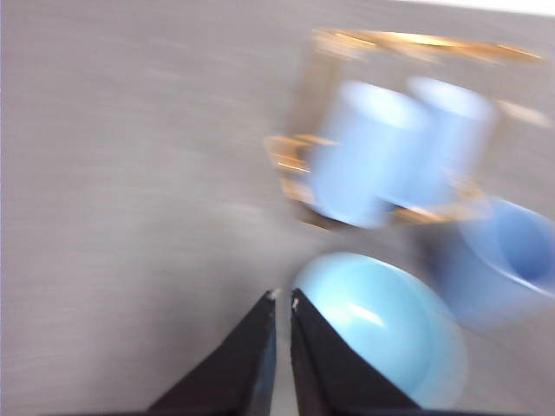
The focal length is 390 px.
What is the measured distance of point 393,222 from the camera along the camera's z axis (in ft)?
1.48

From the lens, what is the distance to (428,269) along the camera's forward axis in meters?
0.42

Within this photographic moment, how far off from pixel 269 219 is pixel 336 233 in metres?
0.07

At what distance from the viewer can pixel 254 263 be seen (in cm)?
38.5

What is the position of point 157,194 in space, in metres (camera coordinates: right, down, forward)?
(-0.132, -0.014, 0.411)

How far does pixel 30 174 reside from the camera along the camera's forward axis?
0.40 meters

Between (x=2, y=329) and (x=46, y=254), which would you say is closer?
(x=2, y=329)

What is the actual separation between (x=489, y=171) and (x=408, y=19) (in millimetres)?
386

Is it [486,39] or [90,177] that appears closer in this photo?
[90,177]

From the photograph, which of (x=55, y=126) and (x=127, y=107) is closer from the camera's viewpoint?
(x=55, y=126)

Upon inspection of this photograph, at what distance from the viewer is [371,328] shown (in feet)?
1.17

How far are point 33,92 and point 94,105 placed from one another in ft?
0.23

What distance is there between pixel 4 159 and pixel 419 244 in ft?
1.46

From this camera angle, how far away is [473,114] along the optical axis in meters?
0.34

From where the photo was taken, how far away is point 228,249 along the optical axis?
38.8 cm

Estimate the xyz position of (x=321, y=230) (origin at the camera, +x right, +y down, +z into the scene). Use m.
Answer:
(0.040, 0.025, 0.423)

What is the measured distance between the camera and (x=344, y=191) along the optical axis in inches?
14.14

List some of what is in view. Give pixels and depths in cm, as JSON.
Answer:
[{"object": "bowl", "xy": [381, 325], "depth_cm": 35.7}, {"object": "rack", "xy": [299, 156], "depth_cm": 48.3}]
